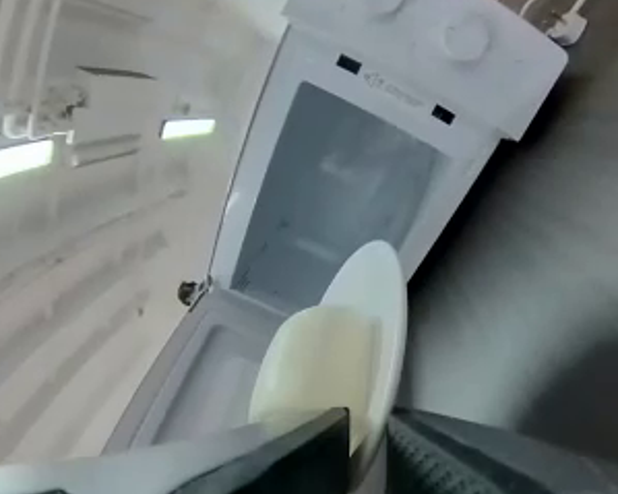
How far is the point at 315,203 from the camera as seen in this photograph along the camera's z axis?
1.172 ft

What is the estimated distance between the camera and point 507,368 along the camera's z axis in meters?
0.169

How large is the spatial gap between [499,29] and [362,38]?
0.381 ft

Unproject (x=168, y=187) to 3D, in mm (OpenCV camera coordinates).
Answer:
(-2469, -1041, 5331)

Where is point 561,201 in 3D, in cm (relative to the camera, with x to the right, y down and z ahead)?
(18.0, -3.5, 17.8)

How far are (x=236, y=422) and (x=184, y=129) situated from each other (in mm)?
4101

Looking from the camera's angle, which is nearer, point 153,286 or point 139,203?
point 139,203

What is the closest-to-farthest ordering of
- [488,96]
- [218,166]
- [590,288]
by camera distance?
[590,288], [488,96], [218,166]

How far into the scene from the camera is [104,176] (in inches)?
140.72

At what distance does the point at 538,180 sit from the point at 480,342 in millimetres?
146

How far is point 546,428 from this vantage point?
118 millimetres

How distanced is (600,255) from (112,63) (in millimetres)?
3558

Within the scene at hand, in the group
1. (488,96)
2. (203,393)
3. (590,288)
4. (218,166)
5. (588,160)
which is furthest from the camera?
(218,166)

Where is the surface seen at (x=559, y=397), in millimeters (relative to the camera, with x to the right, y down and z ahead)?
(128, 80, 119)

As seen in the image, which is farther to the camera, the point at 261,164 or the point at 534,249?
the point at 261,164

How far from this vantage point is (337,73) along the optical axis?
0.281m

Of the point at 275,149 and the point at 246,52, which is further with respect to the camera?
the point at 246,52

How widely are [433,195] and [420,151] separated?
0.051 m

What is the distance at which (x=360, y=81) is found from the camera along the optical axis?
279mm

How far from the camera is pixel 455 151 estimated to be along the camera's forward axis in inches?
11.30

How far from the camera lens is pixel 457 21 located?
0.201 metres

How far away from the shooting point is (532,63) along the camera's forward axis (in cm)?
20.1

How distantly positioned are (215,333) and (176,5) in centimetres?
369.7
